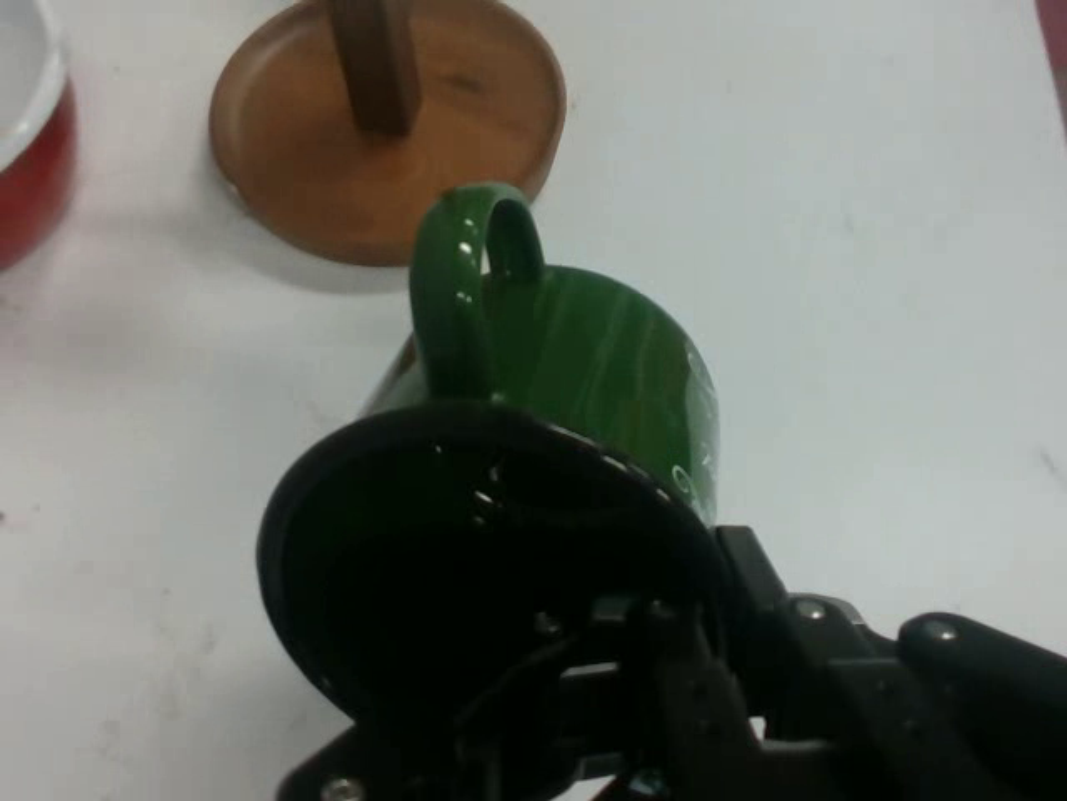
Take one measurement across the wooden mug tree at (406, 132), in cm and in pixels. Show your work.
Real span ≈ 14.5 cm
Opposite edges: (210, 132), (559, 132)
Span in pixels = 559 - 210 = 349 px
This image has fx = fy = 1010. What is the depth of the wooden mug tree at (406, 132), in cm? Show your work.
Distance = focal length · real span / span in pixels = 1010 · 14.5 / 349 = 42.0 cm
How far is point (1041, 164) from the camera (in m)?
0.426
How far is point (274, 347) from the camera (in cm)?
39.7
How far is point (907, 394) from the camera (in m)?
0.378
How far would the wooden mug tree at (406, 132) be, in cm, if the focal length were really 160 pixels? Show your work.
Distance = focal length · real span / span in pixels = 160 · 14.5 / 349 = 6.6 cm
